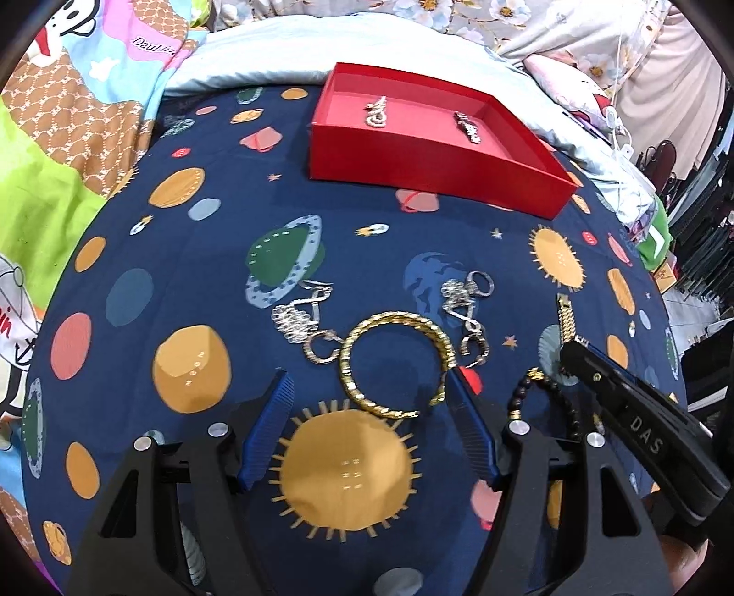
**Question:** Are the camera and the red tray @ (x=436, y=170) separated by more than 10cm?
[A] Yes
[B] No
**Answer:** [A]

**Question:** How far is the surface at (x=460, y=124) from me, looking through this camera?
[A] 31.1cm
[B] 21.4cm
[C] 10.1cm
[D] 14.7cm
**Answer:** [A]

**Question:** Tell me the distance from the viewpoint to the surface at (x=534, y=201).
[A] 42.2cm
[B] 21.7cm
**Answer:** [B]

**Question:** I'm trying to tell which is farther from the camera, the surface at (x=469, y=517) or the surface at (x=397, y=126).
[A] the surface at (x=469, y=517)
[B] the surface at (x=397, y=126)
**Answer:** [B]

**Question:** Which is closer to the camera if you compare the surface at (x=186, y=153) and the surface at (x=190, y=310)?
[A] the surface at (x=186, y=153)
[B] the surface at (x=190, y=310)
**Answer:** [B]

